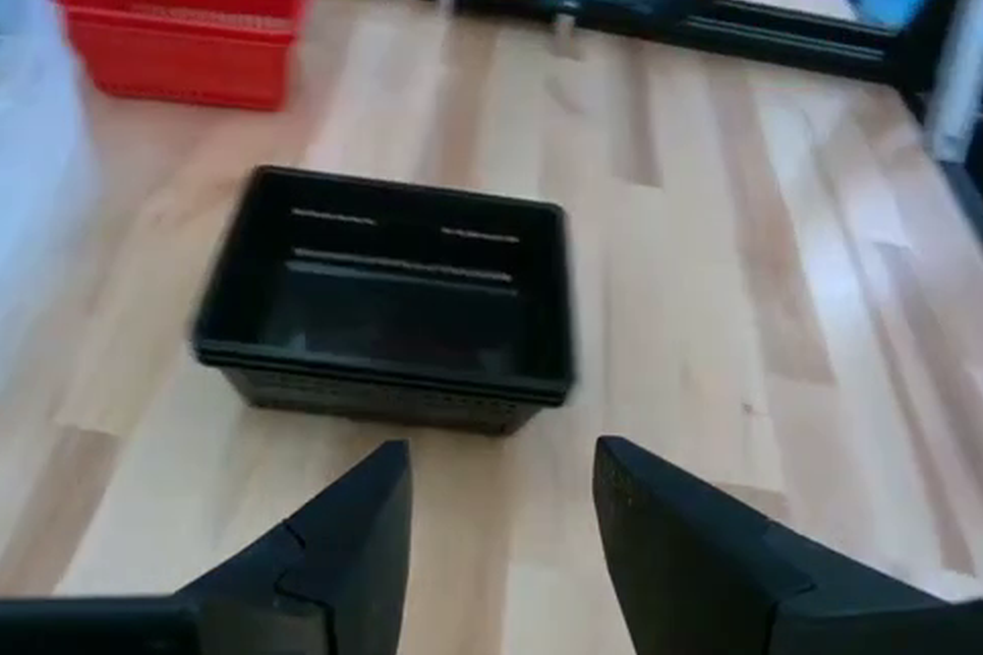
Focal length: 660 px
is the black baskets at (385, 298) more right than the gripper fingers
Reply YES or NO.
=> NO
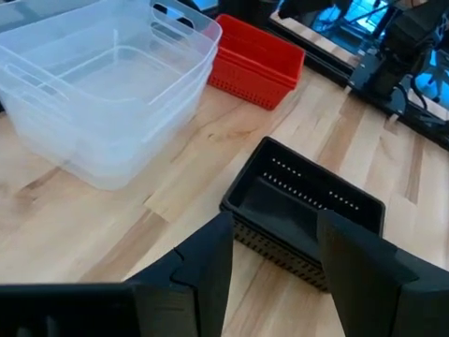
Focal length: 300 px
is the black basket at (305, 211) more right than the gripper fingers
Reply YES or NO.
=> YES
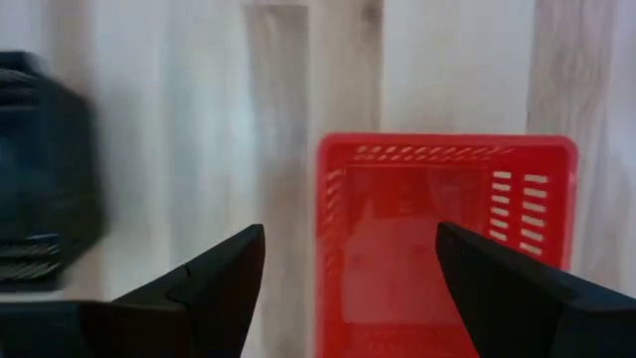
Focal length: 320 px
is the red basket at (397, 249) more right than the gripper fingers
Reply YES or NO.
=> YES
